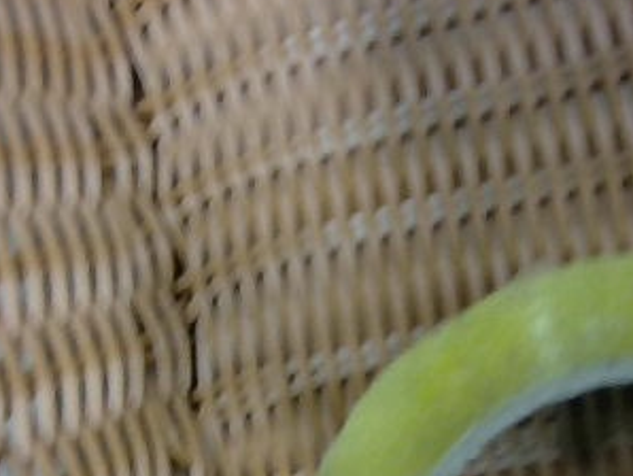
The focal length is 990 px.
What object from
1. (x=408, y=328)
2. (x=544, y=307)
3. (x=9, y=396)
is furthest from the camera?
(x=408, y=328)

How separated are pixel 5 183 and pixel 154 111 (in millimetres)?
37

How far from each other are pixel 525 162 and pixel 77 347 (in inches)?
3.78

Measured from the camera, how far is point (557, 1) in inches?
7.89

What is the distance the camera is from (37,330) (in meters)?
0.19

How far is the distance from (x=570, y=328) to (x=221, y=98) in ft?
0.31

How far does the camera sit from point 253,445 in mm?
209

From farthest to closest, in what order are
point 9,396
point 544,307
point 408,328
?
point 408,328 → point 9,396 → point 544,307

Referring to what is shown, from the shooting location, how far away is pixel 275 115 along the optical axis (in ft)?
0.69

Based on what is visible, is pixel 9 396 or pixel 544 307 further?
pixel 9 396

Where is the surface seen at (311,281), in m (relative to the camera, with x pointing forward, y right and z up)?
(0.208, -0.001, -0.009)

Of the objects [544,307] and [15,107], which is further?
[15,107]

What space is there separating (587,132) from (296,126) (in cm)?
5.9

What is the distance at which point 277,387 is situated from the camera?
0.685 ft

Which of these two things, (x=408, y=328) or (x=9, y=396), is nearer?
(x=9, y=396)

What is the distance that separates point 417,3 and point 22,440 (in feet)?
0.38

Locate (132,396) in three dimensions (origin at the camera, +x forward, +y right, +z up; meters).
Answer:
(0.202, -0.037, -0.032)

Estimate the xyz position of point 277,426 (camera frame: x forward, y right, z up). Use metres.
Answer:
(0.209, -0.008, -0.040)

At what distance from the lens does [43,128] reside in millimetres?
205

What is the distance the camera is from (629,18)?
0.647 feet

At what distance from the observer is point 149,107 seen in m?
0.22

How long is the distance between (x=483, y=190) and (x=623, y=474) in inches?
2.52

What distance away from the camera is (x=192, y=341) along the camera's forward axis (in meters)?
0.21
